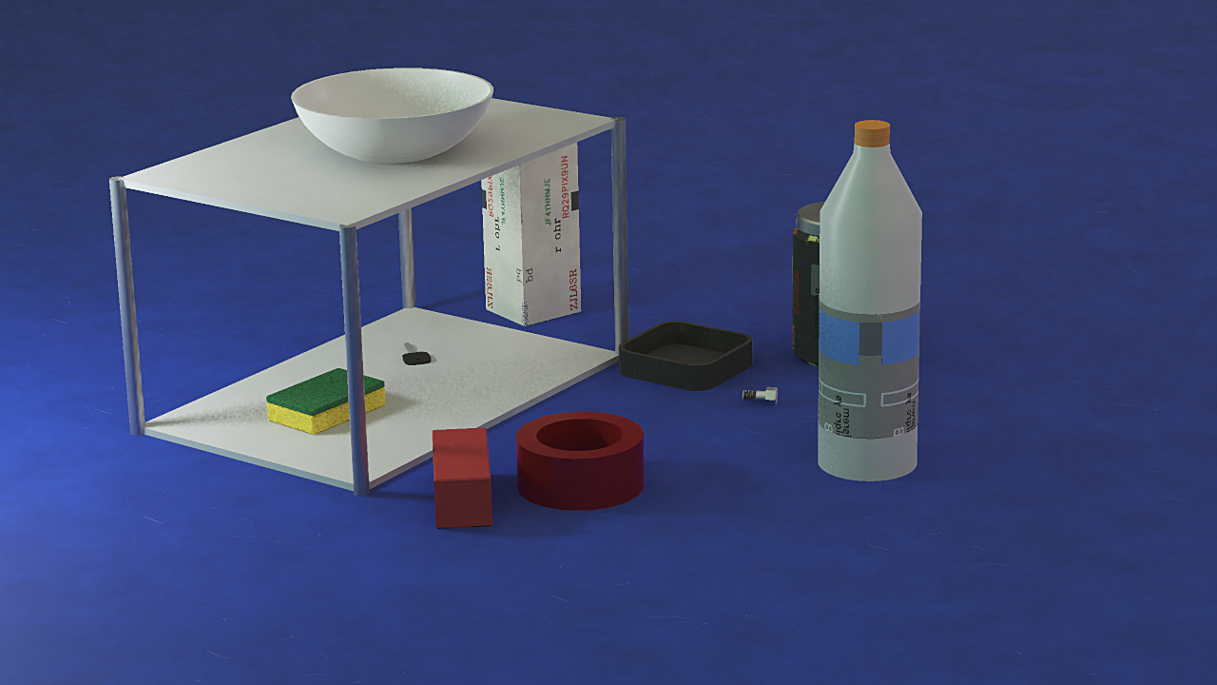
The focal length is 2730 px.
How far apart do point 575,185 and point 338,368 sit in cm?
34.7

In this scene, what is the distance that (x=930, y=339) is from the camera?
2.736 meters

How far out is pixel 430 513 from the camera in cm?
234.4

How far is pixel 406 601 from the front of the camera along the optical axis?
2.177m

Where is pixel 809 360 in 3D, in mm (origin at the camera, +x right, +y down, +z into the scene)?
(196, 17, 2663)

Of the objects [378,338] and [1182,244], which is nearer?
[378,338]

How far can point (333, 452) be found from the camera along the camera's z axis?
2.462 metres

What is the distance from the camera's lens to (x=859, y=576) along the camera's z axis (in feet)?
7.239

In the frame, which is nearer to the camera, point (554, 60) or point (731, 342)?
point (731, 342)

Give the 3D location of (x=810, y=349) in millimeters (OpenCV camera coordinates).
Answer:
(197, 7, 2659)

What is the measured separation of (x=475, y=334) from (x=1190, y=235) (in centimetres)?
84.2

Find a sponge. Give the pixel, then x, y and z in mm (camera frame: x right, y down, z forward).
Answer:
(320, 401), at (-265, 55, 2512)

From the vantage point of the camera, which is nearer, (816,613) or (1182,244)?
(816,613)

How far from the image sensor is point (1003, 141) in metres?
3.421

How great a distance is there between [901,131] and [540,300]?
83.8cm

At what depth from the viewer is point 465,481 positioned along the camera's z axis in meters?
2.298

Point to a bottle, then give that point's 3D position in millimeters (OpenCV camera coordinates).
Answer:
[869,316], at (224, -22, 2341)

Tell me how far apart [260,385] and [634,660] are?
690 millimetres

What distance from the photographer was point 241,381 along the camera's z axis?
8.653 ft
